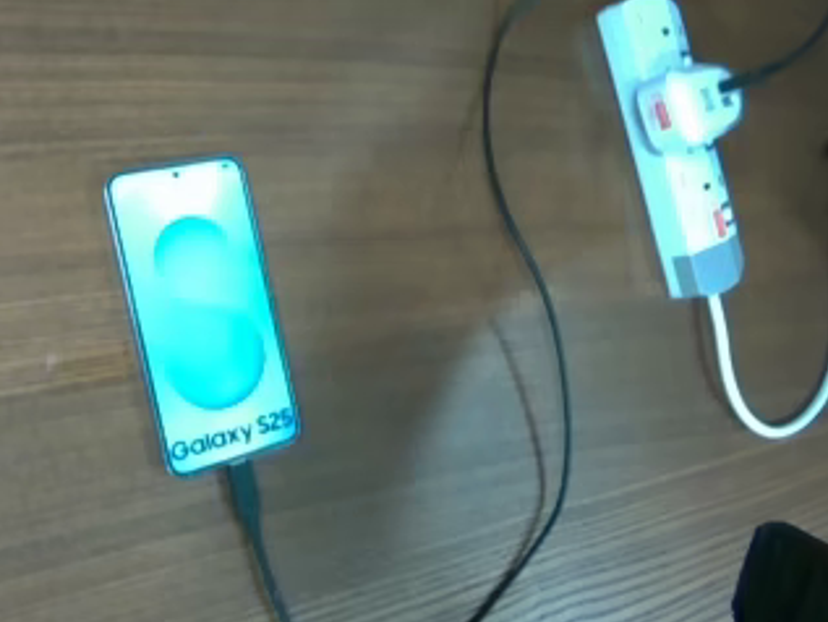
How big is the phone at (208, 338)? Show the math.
Real span ≈ 14.8 cm
Edges: (171, 165), (235, 461)
Span in pixels = sqrt((235 - 171)^2 + (461 - 165)^2) = 303 px
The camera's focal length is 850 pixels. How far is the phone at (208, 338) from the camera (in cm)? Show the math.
Distance = focal length * real span / span in pixels = 850 * 14.8 / 303 = 41.5 cm
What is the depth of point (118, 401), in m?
0.398
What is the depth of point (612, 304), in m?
0.558
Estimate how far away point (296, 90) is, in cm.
46.2
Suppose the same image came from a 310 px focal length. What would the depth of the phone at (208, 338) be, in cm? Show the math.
Distance = focal length * real span / span in pixels = 310 * 14.8 / 303 = 15.1 cm
